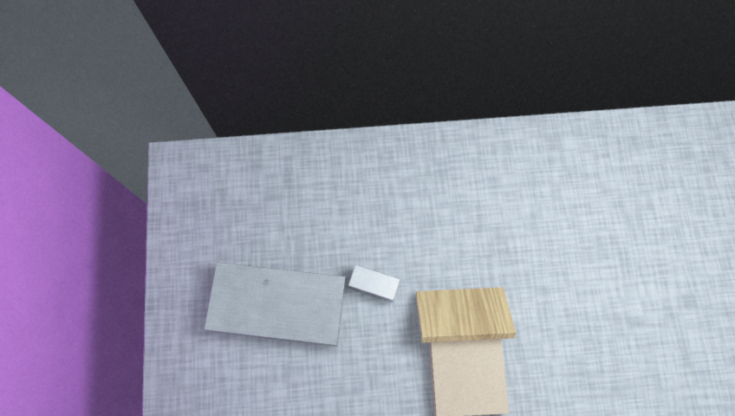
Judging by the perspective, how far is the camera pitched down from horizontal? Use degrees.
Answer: 74
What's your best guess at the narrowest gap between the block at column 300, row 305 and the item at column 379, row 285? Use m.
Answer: 0.005
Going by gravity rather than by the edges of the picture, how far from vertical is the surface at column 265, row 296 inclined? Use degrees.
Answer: 90
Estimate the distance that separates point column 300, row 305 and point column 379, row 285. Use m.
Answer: 0.100
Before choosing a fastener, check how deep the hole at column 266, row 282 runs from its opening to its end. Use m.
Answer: 0.004
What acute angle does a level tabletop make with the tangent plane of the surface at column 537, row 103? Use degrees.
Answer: 90
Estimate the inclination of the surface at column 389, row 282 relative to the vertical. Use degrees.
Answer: 90
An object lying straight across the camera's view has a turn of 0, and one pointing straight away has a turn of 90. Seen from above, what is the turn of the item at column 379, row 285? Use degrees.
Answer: 18
